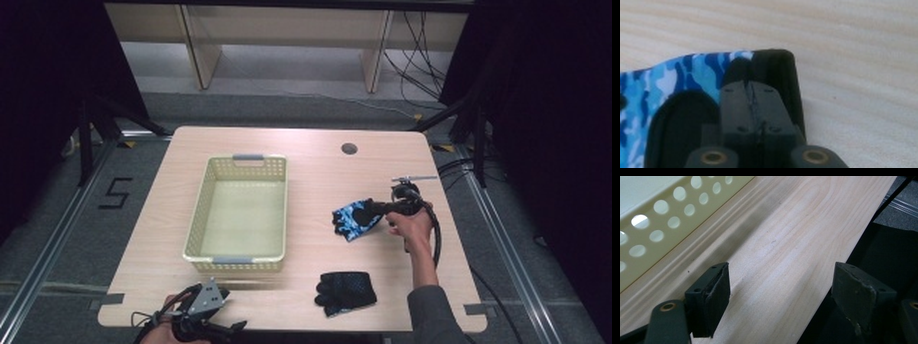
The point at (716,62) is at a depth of 0.137 meters.
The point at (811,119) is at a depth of 0.147 meters.
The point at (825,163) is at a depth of 0.070 meters.
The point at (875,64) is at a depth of 0.154 meters.
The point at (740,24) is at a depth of 0.175 meters.
